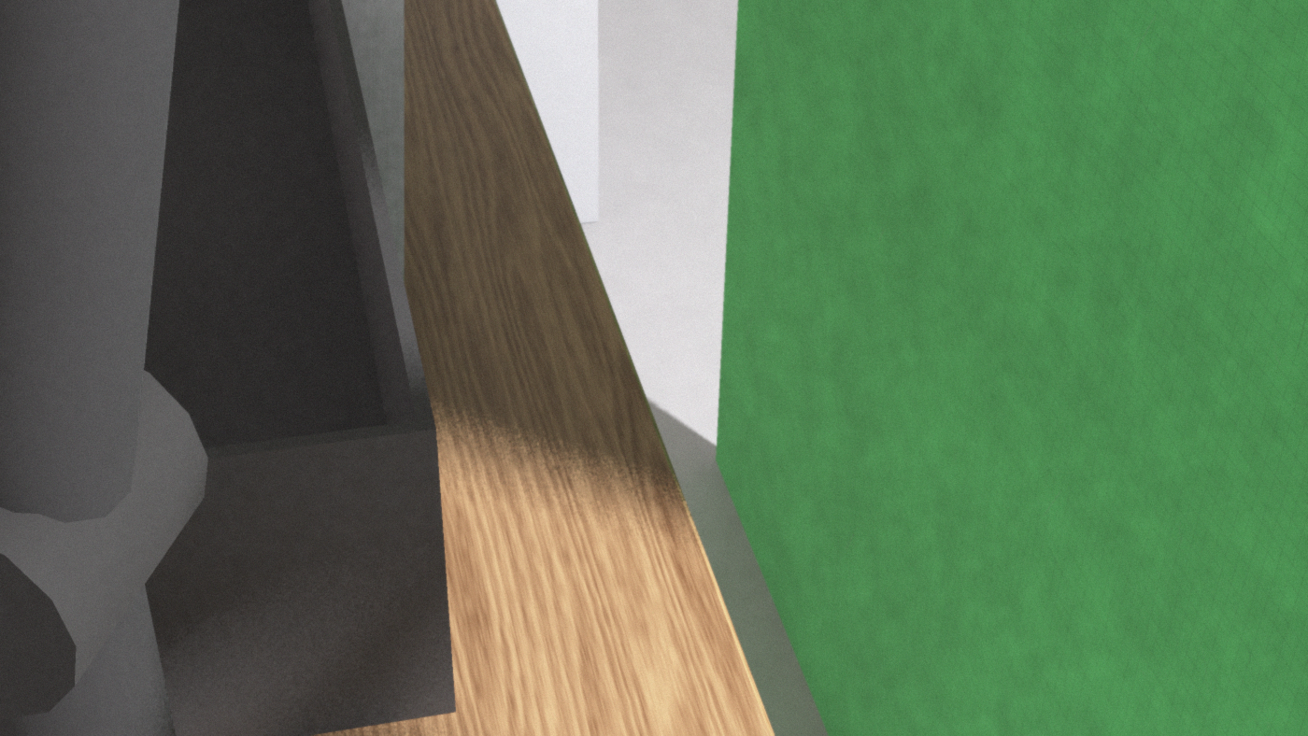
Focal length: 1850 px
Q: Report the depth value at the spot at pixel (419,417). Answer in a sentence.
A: The spot at pixel (419,417) sits about 54.0cm away.
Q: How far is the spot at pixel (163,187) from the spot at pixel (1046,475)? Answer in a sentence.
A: I'd say 55.7cm.
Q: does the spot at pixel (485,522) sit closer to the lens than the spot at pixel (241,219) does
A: yes
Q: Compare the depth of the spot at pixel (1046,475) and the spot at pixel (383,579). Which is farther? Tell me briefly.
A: The spot at pixel (1046,475).
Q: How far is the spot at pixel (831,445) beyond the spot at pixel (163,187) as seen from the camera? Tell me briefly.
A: by 70.8cm
